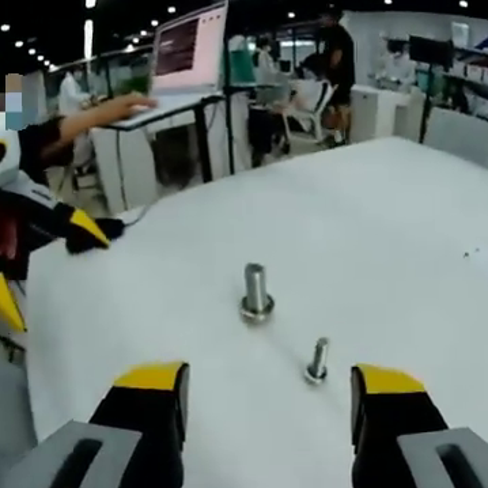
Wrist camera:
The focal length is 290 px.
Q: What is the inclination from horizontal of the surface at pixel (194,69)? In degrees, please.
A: 71
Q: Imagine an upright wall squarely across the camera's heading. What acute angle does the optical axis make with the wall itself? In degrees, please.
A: 55
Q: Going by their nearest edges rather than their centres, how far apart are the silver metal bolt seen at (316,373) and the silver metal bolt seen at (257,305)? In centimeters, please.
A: 7.5
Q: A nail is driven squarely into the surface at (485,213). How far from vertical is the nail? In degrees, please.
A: 0
